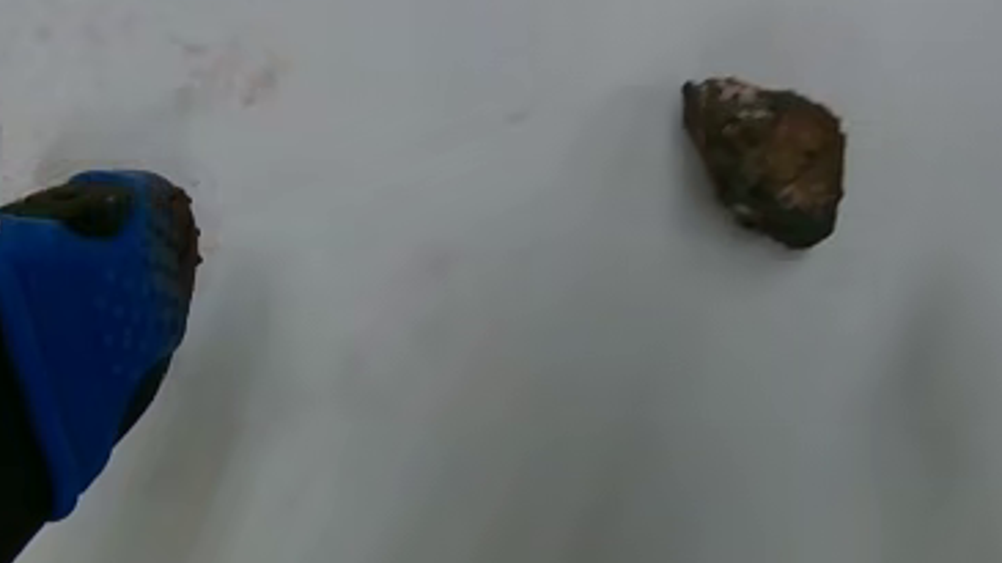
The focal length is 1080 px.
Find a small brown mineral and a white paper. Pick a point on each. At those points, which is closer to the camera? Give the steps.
Small brown mineral: pixel (764, 157), depth ≈ 13.9 cm
White paper: pixel (479, 454), depth ≈ 16.7 cm
Comparison: 13.9 < 16.7
Answer: small brown mineral
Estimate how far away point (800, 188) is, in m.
0.139
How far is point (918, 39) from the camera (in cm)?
15.6
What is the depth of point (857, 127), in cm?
15.9
